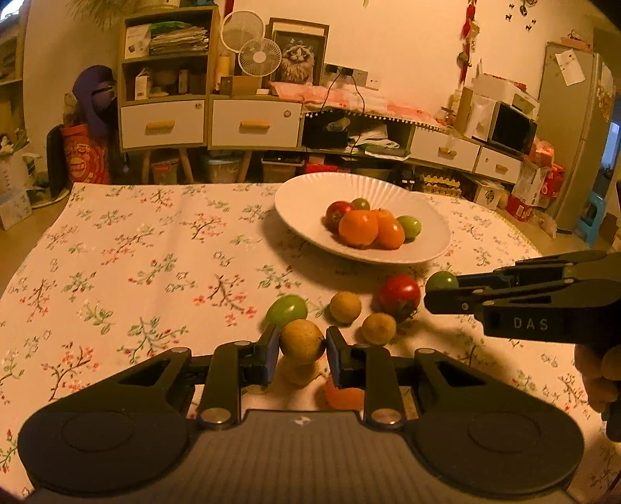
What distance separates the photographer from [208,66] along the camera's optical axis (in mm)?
887

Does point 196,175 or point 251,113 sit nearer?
point 251,113

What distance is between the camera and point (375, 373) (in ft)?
0.267

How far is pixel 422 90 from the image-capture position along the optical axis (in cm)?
132.9

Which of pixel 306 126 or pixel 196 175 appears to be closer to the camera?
pixel 306 126

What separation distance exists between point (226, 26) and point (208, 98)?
439 millimetres

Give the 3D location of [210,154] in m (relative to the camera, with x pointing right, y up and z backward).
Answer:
(-0.398, 0.484, -1.157)

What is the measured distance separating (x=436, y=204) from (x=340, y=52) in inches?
46.34

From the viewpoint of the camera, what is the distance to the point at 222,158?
117.2 cm

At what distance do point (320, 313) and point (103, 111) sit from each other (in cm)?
130.0

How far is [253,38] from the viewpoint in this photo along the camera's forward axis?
1.015 m

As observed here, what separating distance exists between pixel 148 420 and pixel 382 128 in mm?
1443

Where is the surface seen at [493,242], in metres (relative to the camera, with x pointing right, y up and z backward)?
(0.312, 0.038, -0.396)

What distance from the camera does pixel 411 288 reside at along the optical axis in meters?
0.238

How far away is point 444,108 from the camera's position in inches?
53.11

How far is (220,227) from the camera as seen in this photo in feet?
1.080

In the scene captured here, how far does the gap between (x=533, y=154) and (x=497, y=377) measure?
6.360 ft

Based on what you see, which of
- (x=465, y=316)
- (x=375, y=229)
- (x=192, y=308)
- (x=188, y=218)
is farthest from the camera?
(x=188, y=218)

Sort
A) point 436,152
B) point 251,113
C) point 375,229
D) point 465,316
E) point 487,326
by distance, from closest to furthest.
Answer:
point 487,326 → point 465,316 → point 375,229 → point 251,113 → point 436,152

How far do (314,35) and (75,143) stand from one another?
1.219 m

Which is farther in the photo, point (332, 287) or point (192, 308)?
point (332, 287)

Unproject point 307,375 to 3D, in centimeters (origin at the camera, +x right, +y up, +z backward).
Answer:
(0.4, -7.1, -17.7)

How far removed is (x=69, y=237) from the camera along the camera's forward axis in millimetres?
276
